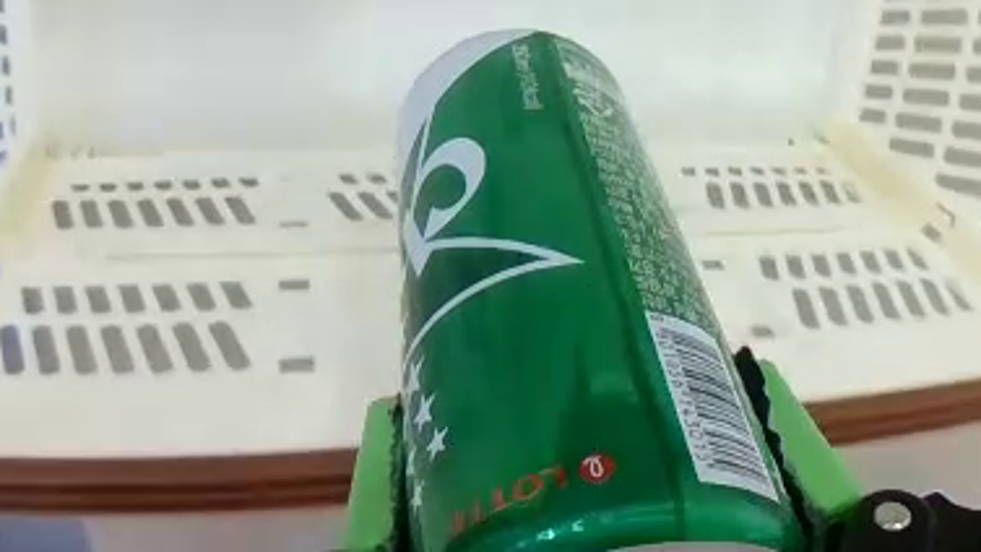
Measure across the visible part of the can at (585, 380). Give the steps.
Physical size ~ 5.1 cm
Endpoints: (402, 423), (727, 347)
Size in the image = sqrt((727 - 402)**2 + (423 - 347)**2) = 334 px
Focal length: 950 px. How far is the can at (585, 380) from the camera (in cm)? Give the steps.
Depth = focal length * physical size / size in the image = 950 * 5.1 / 334 = 14.5 cm
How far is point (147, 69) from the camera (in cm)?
36.6
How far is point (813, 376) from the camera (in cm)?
27.6
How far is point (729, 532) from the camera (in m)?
0.11
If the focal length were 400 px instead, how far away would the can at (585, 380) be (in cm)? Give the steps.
Depth = focal length * physical size / size in the image = 400 * 5.1 / 334 = 6.1 cm
